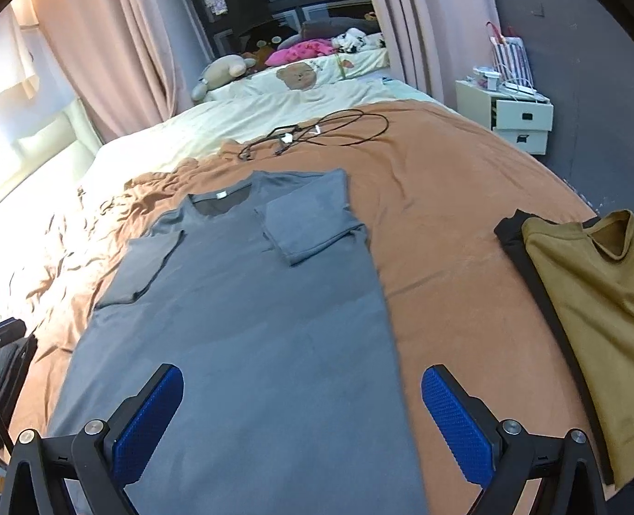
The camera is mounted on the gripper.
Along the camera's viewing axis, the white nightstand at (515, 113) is 109.1 centimetres out.
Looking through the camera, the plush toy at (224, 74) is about 128.7 centimetres away.
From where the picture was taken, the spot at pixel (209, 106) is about 113.9 centimetres away.
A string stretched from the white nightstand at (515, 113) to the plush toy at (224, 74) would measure 147.5 centimetres.
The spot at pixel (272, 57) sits 136.6 centimetres from the camera.
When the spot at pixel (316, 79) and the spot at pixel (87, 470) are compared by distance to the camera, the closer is the spot at pixel (87, 470).
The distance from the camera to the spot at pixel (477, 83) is 121.7 centimetres.
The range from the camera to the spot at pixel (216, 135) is 95.7 centimetres.
